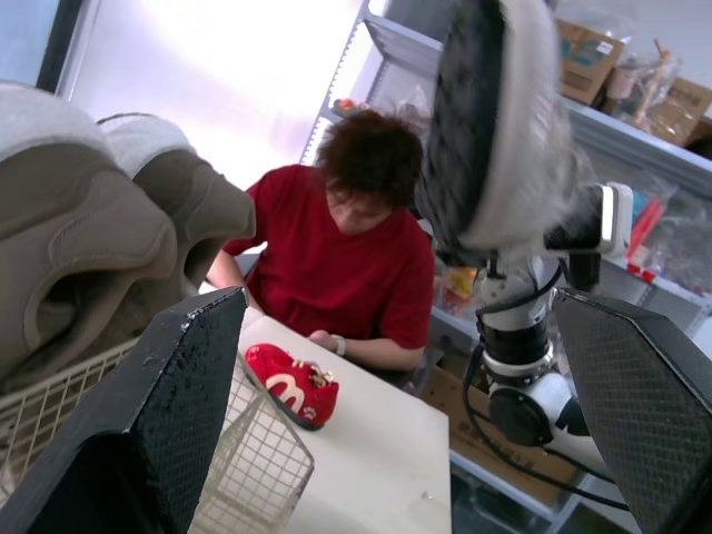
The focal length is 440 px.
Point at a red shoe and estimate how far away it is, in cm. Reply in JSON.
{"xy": [305, 392], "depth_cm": 56.2}
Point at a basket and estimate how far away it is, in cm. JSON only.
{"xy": [250, 505], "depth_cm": 41.2}
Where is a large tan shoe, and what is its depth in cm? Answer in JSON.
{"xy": [82, 234], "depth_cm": 18.6}
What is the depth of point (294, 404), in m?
0.56
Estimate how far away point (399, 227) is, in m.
1.02
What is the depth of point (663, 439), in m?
0.07
